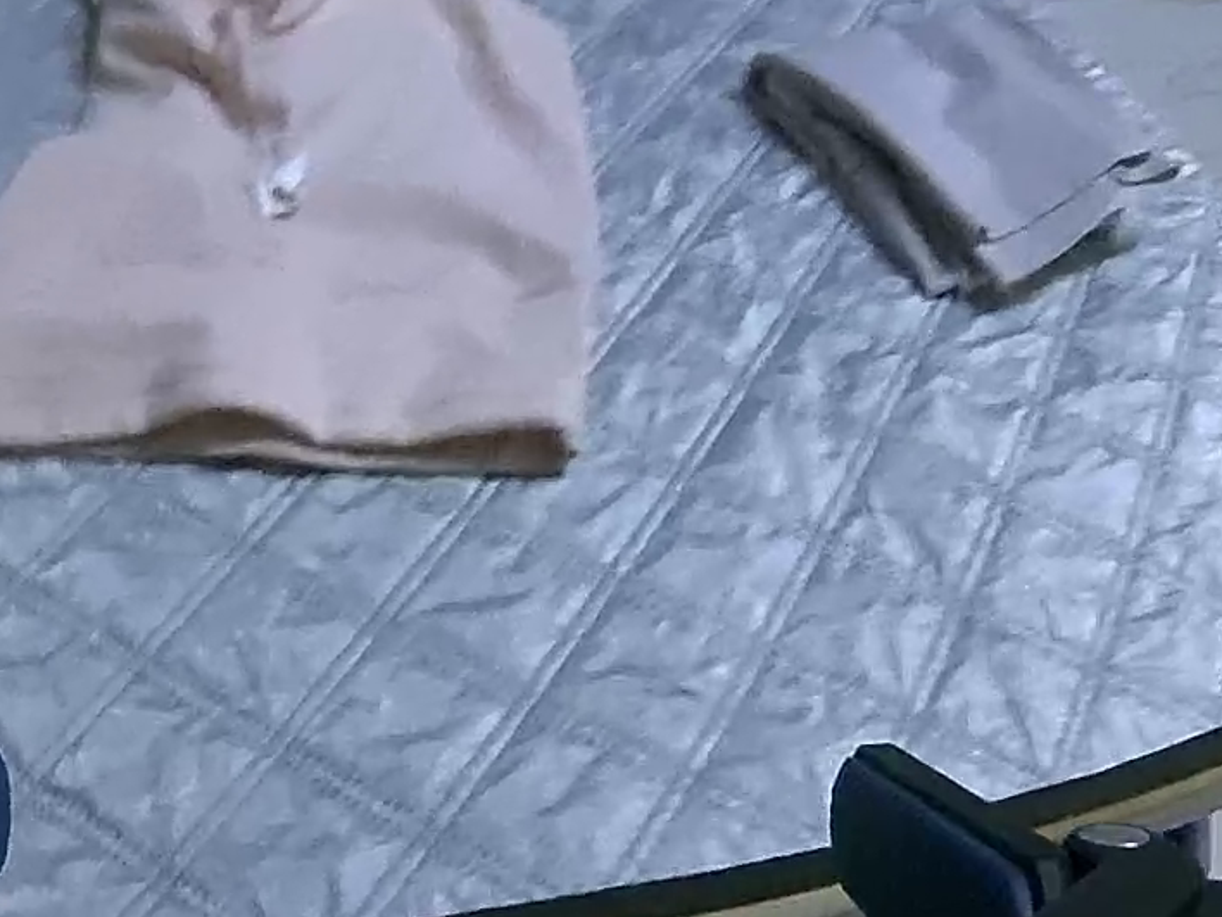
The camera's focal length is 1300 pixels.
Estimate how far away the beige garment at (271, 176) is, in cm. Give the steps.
True size ~ 22.9 cm
Endpoints: (20, 169), (593, 187)
Size in pixels = sqrt((593 - 20)**2 + (187 - 169)**2) = 573 px
Distance from the camera = focal length * true size / size in pixels = 1300 * 22.9 / 573 = 52.0 cm
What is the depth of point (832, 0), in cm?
64.0
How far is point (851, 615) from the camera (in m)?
0.389
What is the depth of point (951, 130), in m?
0.516
